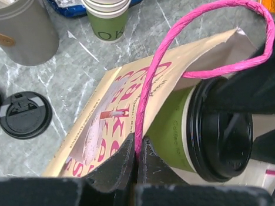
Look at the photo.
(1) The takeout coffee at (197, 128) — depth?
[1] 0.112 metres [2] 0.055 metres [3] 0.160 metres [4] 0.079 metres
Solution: 3
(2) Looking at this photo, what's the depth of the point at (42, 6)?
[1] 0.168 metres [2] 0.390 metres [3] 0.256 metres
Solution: 2
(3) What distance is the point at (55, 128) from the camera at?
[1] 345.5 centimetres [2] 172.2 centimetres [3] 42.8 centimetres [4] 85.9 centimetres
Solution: 3
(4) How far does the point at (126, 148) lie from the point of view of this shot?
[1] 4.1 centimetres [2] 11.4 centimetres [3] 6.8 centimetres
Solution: 2
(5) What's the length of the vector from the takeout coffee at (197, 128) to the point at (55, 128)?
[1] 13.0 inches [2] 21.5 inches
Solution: 1
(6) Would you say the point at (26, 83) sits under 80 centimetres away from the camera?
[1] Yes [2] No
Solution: 1
